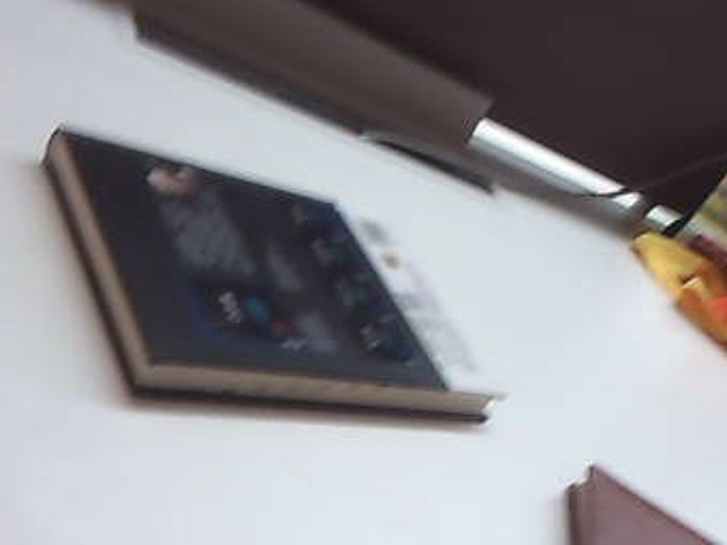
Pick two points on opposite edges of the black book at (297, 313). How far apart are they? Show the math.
Real span ≈ 23.8 cm
Edges: (80, 252), (469, 363)
Span in pixels = √((469 − 80)² + (363 − 252)²) = 405 px
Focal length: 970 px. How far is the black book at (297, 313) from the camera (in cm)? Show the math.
Depth = focal length × real span / span in pixels = 970 × 23.8 / 405 = 57.0 cm
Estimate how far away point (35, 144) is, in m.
0.548
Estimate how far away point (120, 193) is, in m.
0.512
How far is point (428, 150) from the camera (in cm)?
90.8
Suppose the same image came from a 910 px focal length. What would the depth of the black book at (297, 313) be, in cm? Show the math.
Depth = focal length × real span / span in pixels = 910 × 23.8 / 405 = 53.5 cm
